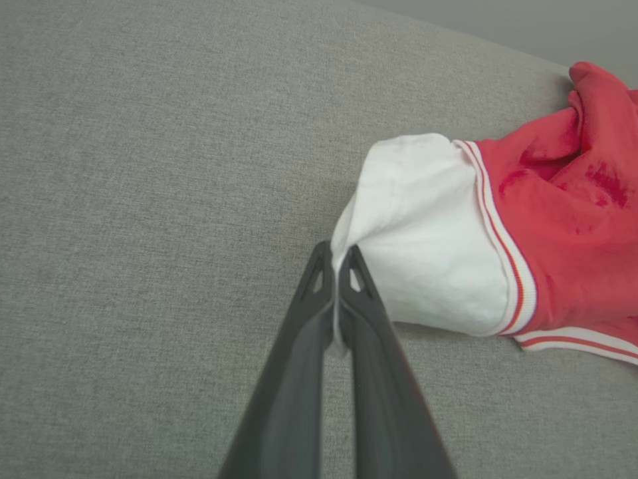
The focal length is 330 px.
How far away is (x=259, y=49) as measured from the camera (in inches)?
10.11

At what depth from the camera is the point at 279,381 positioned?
6.1 centimetres

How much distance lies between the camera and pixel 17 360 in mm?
150

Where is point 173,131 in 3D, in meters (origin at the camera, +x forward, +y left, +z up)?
(0.208, 0.095, 0.070)

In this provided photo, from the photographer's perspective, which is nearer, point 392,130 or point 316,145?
point 316,145

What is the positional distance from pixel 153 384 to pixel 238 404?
4.2cm

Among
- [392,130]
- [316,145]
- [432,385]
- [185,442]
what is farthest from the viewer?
[392,130]

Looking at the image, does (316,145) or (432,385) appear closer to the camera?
(432,385)

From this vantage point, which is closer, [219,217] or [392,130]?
[219,217]

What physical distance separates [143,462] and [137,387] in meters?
0.03

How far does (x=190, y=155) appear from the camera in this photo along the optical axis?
8.03 inches

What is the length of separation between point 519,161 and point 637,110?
0.17m

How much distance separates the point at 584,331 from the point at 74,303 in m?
0.31

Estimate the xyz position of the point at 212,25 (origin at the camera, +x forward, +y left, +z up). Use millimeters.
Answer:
(260, 88, 177)

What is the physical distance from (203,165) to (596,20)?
0.72 meters

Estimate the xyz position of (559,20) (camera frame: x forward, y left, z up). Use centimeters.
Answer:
(52.6, -41.8, 37.9)

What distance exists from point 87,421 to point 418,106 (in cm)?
29.6

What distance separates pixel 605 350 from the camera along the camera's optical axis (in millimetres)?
212

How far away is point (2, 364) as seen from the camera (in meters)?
0.15

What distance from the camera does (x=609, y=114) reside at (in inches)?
10.42

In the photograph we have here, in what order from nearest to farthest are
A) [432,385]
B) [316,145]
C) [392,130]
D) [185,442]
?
[185,442]
[432,385]
[316,145]
[392,130]

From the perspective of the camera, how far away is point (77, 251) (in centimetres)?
17.0

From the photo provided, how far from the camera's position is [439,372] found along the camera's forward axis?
18.8 centimetres
